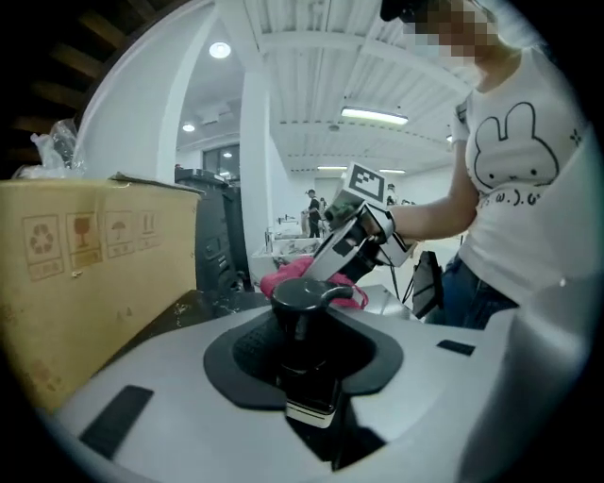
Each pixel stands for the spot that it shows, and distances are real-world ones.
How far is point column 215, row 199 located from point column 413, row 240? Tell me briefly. roughly 1.105 m
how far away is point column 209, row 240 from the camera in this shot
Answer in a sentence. I'd say 0.825 m.
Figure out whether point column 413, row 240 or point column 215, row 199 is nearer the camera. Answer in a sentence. The nearer one is point column 413, row 240.
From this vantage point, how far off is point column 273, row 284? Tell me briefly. Depth: 0.186 m.
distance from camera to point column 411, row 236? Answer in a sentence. It's about 0.195 m away.
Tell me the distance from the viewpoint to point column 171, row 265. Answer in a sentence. It's roughly 0.252 m from the lens.
